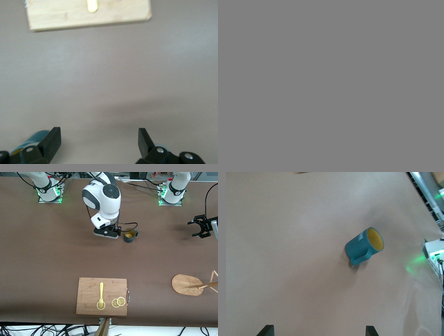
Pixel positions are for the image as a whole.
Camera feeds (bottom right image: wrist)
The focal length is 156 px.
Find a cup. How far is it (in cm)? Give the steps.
Pixel: (363, 246)
Edge pixels: (348, 257), (380, 235)
Span in the image = sqrt((380 - 348)^2 + (257 - 235)^2) = 39 px
Physical span ≈ 12.2 cm
Distance from the camera = focal length * physical span / span in the image = 156 * 12.2 / 39 = 48.8 cm
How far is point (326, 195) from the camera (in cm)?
54.9
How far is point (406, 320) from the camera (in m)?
0.597
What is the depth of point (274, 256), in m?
0.353
